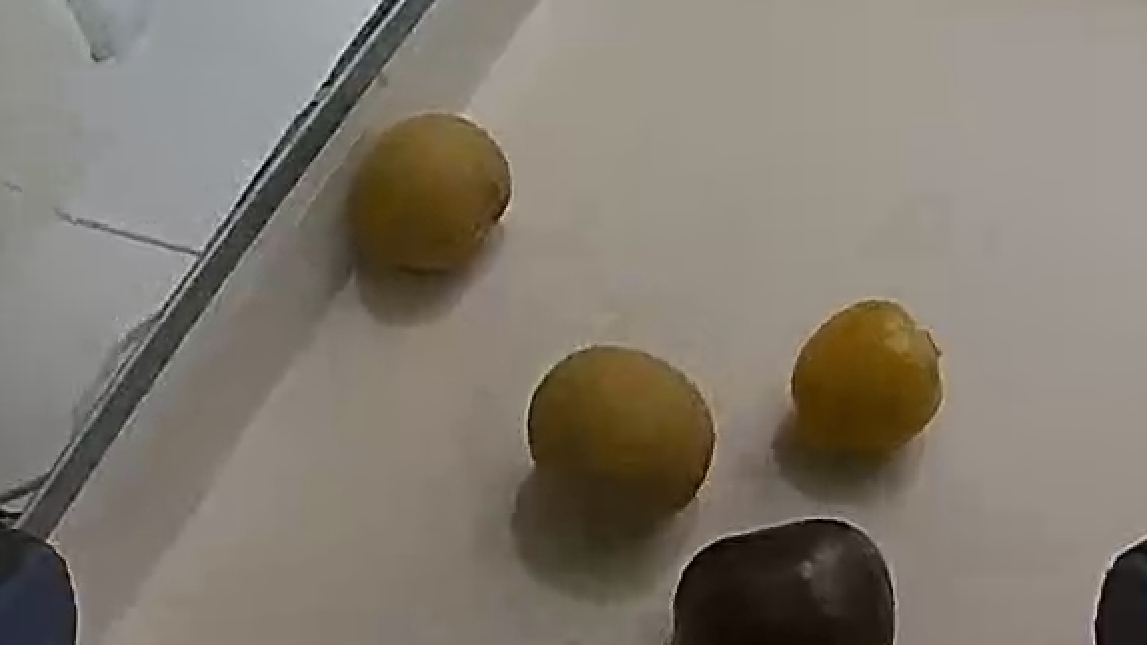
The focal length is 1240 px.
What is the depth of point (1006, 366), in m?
0.190
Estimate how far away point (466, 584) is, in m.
0.176
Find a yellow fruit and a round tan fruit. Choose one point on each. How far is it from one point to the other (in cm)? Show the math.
Yellow fruit: pixel (870, 374), depth ≈ 17.0 cm
Round tan fruit: pixel (616, 420), depth ≈ 16.8 cm
Offset in the image plane ≈ 3.6 cm
Depth offset = 17.0 - 16.8 = 0.2 cm
Total distance = √(offset in the image plane² + depth offset²) = √(3.6² + 0.2²) = 3.6 cm
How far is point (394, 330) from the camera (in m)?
0.209
